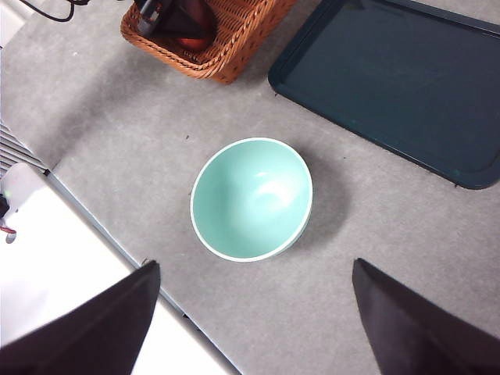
Is the left half of the image free of the part of the dark tray at pixel (403,72)? yes
Drag the dark tray at pixel (403,72) horizontally toward the nearest side edge of the frame. Which of its sides is at the back, left or right? left
